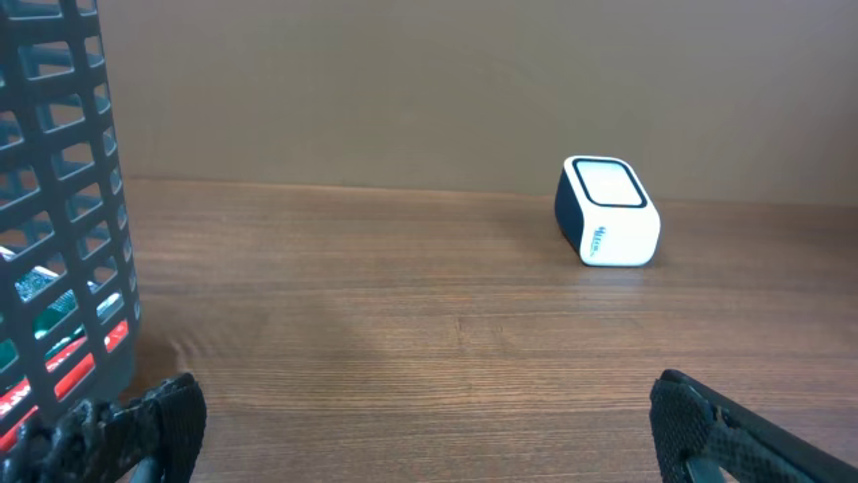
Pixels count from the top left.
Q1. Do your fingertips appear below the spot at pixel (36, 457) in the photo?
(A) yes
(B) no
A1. B

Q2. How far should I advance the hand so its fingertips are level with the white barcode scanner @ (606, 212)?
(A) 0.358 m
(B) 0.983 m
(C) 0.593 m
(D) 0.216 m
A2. A

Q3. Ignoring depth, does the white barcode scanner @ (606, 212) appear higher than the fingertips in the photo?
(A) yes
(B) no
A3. A

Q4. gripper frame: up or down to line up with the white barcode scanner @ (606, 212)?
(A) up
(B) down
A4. B

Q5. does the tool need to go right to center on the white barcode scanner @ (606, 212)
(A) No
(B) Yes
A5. B

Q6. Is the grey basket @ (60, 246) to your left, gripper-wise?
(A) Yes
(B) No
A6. A

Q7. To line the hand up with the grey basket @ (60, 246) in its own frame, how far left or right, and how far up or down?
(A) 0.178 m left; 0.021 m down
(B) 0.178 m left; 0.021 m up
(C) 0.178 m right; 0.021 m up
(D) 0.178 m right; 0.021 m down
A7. A

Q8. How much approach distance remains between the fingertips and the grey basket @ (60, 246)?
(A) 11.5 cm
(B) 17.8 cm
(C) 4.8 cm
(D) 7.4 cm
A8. A

